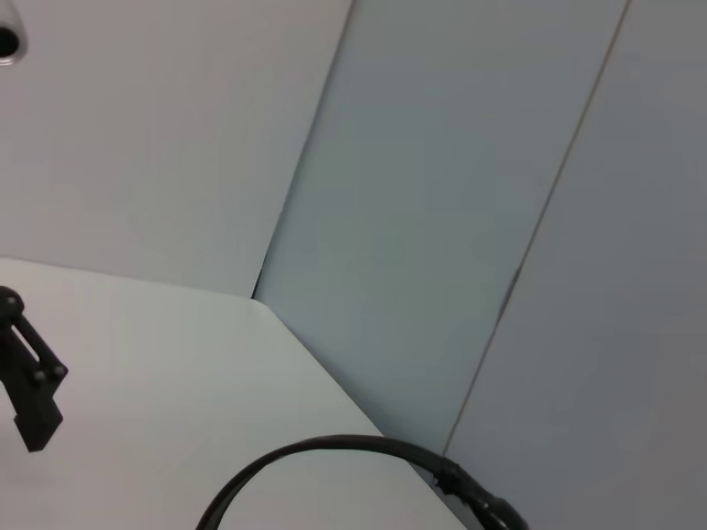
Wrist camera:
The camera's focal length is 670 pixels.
Depth check: is point (114, 271) in front of point (356, 478) from the camera's point of view?
=> No
How far into the scene is point (331, 163), counting from the camera, in m? Just the number.
=> 0.810
Point (439, 236) is it farther from camera than point (602, 475)?
=> Yes
What is the distance between point (356, 478) and point (417, 209), measured point to point, in m? Just the number.
=> 0.272
Point (331, 163) is how far from point (111, 510), in m? Just the number.
=> 0.499
Under 0.3 meters from the camera, point (417, 209)?
=> No
